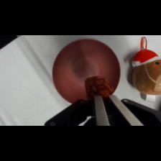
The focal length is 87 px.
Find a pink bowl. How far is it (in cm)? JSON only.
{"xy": [86, 68], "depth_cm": 27.6}
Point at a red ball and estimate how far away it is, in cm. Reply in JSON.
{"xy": [98, 86], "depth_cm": 13.2}
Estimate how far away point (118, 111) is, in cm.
8.6
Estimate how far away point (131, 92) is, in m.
0.299
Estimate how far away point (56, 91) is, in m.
0.295
